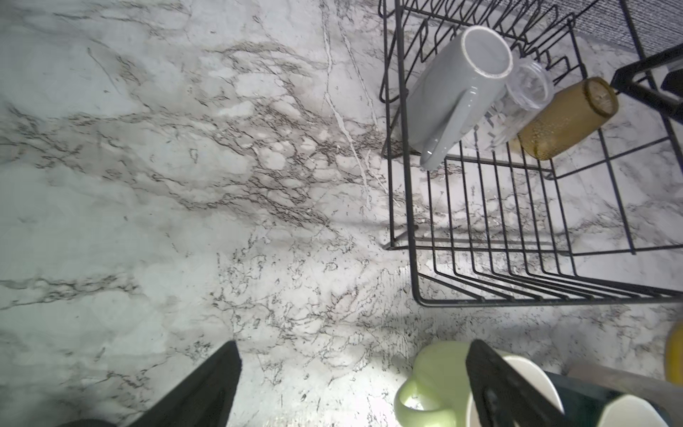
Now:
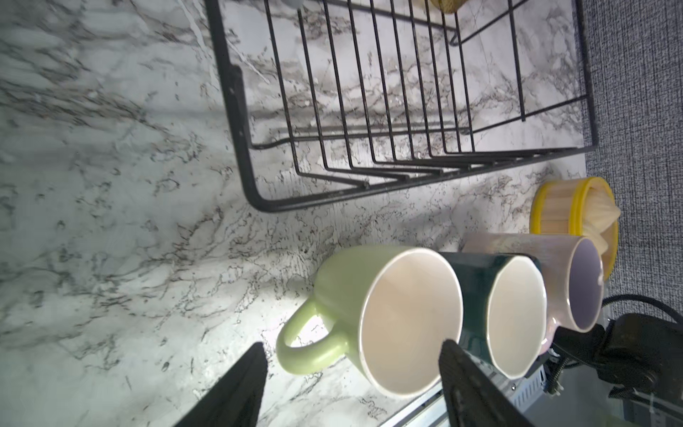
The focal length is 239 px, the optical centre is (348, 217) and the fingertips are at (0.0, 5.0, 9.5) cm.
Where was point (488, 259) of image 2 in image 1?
[598, 391]
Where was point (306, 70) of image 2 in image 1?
[427, 199]
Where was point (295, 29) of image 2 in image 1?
[420, 173]
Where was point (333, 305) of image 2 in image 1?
[436, 388]
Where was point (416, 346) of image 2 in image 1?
out of view
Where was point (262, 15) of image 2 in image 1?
[401, 165]
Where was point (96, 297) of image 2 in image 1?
[281, 331]
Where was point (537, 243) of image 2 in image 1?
[666, 392]
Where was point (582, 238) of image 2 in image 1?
out of view
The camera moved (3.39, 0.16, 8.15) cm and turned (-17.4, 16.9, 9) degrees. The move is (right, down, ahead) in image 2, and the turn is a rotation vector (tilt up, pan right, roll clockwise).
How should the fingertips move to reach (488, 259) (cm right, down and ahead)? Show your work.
In image 1: (598, 391)
Lens distortion: small, but non-square pixels can throw off triangulation
Depth ~ 19.0 cm
Right of the camera ~ 11.0 cm
Down from the camera ~ 3.1 cm
From the fingertips = (right, down, depth) - fingertips = (11.0, 3.1, 19.0) - (0.0, 5.0, 9.5) = (11.0, -1.9, 9.5) cm
Is that point where the fingertips would close? no
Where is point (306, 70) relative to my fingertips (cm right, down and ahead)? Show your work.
In image 1: (427, 199)
Lens distortion: small, but non-square pixels can throw off triangulation
Depth ~ 21.4 cm
Right of the camera ~ -3.8 cm
Down from the camera ~ -12.4 cm
From the fingertips = (right, down, depth) - fingertips = (-3.8, -12.4, 21.4) - (0.0, 5.0, 9.5) = (-3.8, -17.4, 11.9) cm
Is that point where the fingertips would close? no
